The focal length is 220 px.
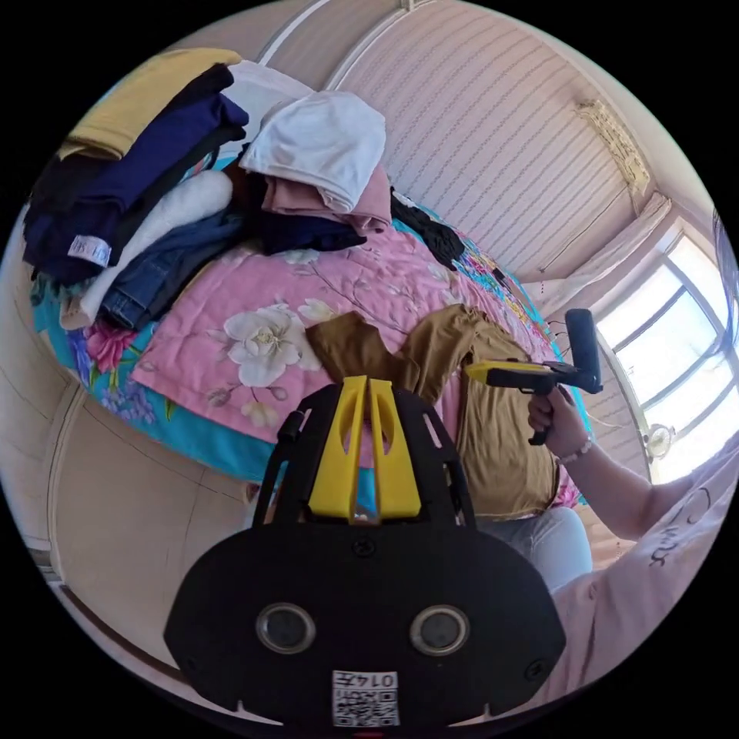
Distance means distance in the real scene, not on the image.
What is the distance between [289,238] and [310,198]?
78mm

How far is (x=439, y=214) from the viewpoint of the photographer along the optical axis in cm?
139.0

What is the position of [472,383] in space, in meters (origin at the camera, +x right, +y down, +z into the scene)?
(0.195, 0.011, 0.397)

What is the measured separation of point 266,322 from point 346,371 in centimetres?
12.7

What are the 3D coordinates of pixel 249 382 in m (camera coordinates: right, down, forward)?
(-0.142, 0.005, 0.227)

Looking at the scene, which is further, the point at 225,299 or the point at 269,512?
the point at 225,299

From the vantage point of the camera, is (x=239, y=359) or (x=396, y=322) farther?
(x=396, y=322)

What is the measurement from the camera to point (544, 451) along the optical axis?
0.422 m

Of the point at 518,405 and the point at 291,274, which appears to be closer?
the point at 291,274

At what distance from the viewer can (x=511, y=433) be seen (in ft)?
1.263

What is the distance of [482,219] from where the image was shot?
1341 mm

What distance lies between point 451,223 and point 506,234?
1.639 ft

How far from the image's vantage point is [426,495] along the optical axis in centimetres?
6.3

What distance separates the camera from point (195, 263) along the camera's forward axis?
0.248 m

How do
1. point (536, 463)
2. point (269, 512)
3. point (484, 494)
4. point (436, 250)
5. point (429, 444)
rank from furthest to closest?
1. point (436, 250)
2. point (536, 463)
3. point (484, 494)
4. point (429, 444)
5. point (269, 512)

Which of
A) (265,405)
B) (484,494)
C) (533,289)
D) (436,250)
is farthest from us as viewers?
(533,289)

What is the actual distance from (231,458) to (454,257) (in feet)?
3.572

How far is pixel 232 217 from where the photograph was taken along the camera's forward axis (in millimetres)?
268

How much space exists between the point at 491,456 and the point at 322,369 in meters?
0.318

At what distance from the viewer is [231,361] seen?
227mm

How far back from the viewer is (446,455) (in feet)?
0.252

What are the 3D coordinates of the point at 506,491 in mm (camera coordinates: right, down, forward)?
(257, 217, 335)

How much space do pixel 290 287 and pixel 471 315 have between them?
488 millimetres
